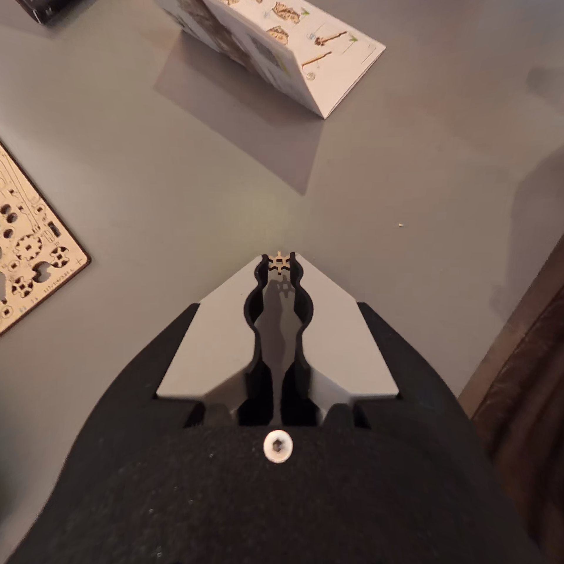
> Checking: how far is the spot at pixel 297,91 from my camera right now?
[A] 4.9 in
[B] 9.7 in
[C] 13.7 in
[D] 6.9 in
[D] 6.9 in
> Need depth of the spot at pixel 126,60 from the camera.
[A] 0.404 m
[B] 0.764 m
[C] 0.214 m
[C] 0.214 m
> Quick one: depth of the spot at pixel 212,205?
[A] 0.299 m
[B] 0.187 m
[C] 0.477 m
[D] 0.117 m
[B] 0.187 m
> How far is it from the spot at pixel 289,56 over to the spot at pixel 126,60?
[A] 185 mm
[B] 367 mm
[A] 185 mm
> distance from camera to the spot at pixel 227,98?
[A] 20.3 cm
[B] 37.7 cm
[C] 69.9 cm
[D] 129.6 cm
[A] 20.3 cm
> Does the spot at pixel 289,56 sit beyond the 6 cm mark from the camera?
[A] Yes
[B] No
[A] Yes
